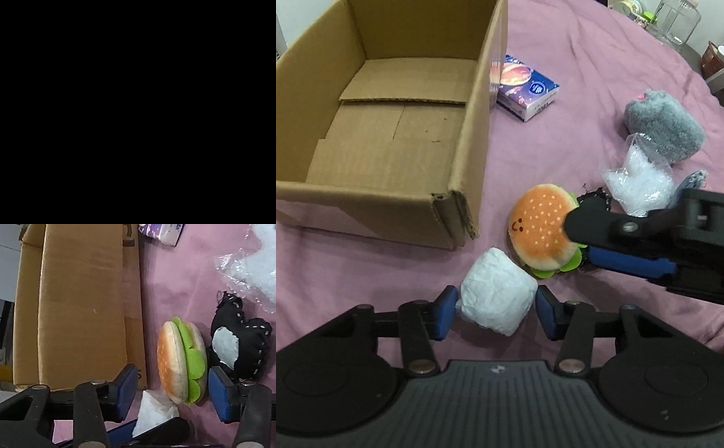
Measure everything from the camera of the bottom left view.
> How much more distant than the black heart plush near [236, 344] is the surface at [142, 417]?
roughly 5.0 cm
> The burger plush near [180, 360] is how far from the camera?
roughly 16.9 cm
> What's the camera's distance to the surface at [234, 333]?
roughly 15.2 cm
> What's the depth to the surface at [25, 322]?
roughly 32.8 cm
